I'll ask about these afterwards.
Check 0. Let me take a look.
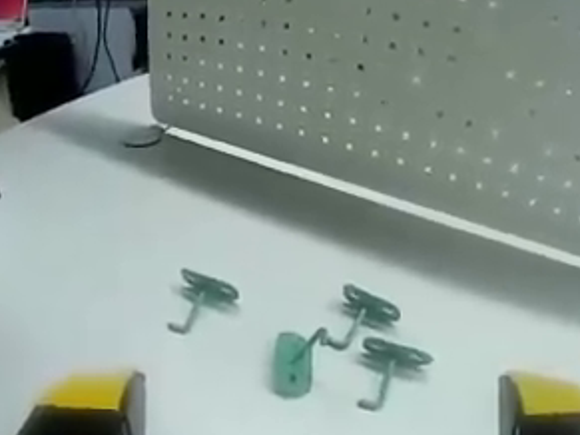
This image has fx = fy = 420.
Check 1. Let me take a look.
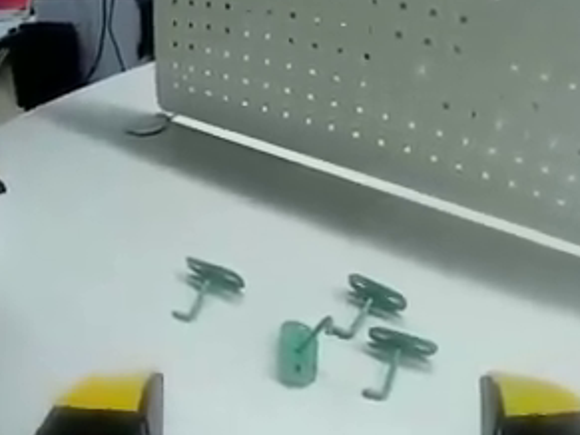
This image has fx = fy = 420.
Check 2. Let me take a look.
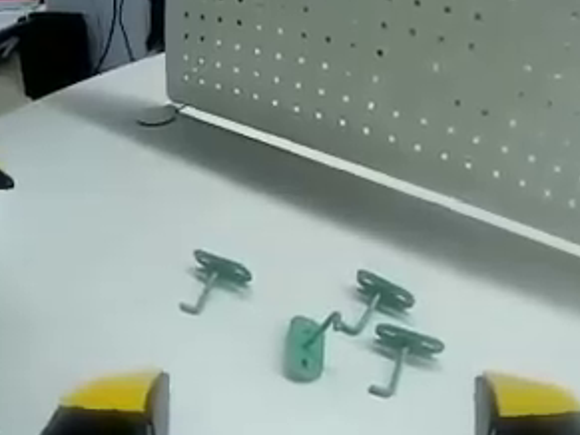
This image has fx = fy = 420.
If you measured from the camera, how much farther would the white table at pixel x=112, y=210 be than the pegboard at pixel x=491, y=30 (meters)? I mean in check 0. Approx. 0.095 meters
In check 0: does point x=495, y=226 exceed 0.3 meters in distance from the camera Yes
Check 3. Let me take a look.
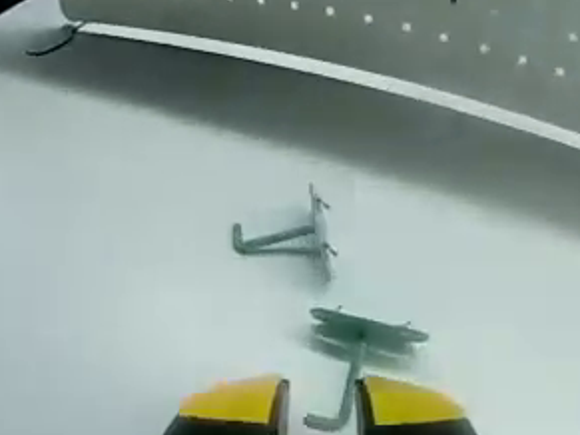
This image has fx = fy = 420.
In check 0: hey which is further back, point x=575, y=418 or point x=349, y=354 Point x=349, y=354
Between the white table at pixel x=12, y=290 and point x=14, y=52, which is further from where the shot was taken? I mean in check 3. Point x=14, y=52
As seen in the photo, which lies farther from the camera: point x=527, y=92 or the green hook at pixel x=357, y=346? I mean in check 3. Point x=527, y=92
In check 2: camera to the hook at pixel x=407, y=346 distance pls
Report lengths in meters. Approx. 0.251 meters
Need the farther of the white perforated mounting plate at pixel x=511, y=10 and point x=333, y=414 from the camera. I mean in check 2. The white perforated mounting plate at pixel x=511, y=10
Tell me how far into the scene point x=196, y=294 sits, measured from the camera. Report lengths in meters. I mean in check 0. Approx. 0.296 meters
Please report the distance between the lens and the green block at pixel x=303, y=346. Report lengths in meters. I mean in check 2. Approx. 0.247 meters
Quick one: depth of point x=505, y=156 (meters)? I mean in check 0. Approx. 0.325 meters
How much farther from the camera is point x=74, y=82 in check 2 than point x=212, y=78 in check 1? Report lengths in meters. 1.886 meters
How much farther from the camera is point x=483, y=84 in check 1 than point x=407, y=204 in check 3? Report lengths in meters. 0.101 meters
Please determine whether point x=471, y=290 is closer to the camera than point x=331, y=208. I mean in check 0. Yes
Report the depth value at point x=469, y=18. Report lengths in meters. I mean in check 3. Approx. 0.214 meters
